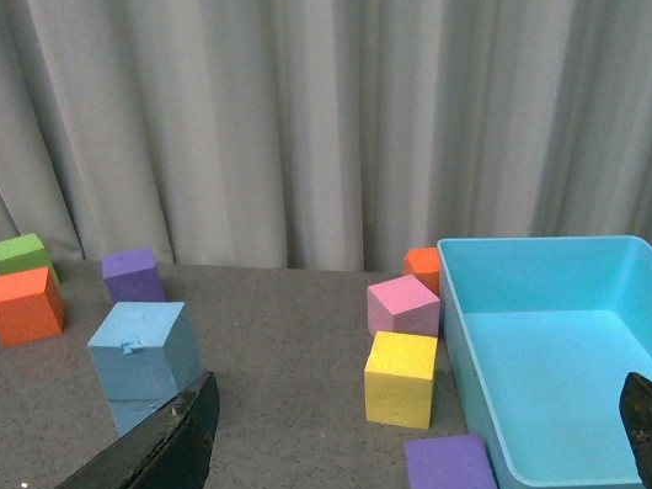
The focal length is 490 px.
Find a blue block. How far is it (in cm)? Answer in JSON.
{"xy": [143, 346], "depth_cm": 37.7}
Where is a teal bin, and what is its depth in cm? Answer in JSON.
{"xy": [550, 319], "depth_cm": 59.2}
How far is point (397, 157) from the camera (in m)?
0.653
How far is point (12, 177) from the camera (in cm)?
64.5
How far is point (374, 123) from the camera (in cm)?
63.7
